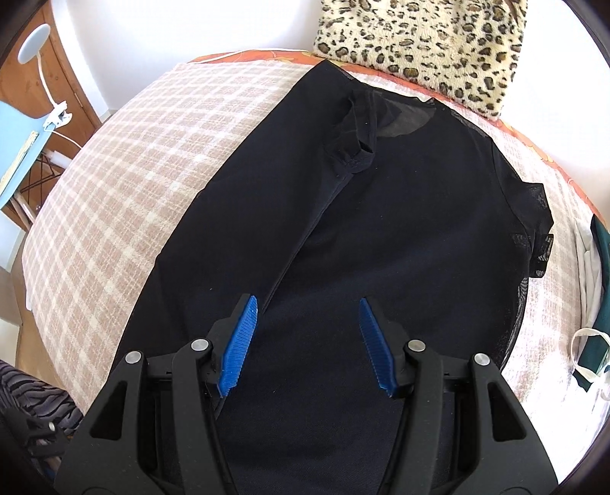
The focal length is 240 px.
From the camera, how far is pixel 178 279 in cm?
14.7

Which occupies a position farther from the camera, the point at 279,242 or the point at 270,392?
the point at 279,242

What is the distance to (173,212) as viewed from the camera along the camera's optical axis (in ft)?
0.586

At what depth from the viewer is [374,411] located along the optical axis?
0.354 feet

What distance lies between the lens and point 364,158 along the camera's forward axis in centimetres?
17.2

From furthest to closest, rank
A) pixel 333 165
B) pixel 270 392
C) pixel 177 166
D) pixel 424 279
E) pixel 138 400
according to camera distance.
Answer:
pixel 177 166
pixel 333 165
pixel 424 279
pixel 270 392
pixel 138 400

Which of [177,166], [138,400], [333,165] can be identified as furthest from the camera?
[177,166]

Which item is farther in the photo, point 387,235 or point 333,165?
point 333,165

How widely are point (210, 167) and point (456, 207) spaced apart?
22.1cm

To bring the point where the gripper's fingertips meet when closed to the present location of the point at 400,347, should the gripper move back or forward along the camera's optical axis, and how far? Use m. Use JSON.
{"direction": "back", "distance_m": 0.057}

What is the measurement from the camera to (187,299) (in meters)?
0.142

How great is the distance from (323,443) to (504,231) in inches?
8.44

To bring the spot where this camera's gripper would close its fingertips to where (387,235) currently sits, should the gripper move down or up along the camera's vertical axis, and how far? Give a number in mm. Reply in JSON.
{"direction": "up", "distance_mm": 41}

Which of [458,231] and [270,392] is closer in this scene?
[270,392]

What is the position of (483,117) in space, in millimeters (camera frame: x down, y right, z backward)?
(-209, 295, -269)

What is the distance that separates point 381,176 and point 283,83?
0.218 metres

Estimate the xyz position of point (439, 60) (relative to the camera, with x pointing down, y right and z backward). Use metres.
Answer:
(-0.292, 0.213, -0.248)

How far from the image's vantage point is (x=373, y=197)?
0.166 m

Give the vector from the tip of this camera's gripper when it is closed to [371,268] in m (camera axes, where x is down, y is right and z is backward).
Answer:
(-0.020, 0.039, -0.013)

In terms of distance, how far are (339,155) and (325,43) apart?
0.314 meters

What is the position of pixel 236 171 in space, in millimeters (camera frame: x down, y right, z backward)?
(-58, -58, -181)

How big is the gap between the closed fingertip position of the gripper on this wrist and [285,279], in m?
0.023

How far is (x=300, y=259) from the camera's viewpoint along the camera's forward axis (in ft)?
0.478

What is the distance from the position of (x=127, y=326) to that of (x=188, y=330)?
0.061m

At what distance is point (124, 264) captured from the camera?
157 mm

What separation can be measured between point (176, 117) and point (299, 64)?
0.216m

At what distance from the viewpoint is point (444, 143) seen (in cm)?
20.2
